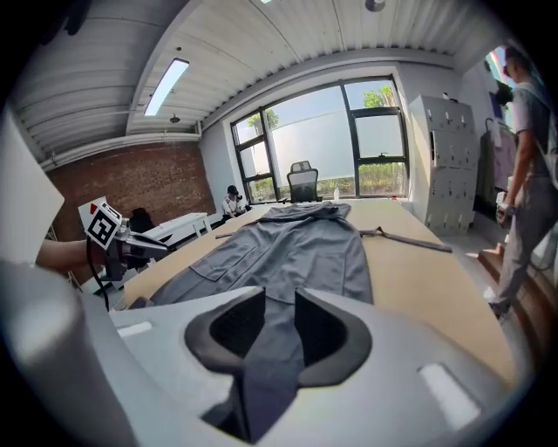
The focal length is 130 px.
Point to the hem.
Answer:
(267, 367)

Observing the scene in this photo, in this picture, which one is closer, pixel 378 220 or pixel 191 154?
pixel 378 220

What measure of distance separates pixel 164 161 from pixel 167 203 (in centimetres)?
102.7

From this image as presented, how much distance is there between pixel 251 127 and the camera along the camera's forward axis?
2.593m

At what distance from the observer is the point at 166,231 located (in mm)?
1050

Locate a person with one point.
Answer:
[533, 174]

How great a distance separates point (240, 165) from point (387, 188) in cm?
323.6

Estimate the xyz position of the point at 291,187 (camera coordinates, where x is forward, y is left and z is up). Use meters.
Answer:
(2.130, -0.184, 0.610)

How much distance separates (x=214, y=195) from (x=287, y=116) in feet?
9.184

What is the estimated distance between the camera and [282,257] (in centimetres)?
35.5

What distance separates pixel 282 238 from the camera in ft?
1.367

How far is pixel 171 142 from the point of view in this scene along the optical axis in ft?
7.733

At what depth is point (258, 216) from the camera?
815mm

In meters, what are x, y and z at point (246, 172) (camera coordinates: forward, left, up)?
(3.131, 0.865, 1.302)

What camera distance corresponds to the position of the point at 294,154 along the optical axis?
2466 mm

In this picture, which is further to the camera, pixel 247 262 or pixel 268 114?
pixel 268 114

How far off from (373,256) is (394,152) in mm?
2506

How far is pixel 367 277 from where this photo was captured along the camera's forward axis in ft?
0.721

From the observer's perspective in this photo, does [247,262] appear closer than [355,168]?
Yes
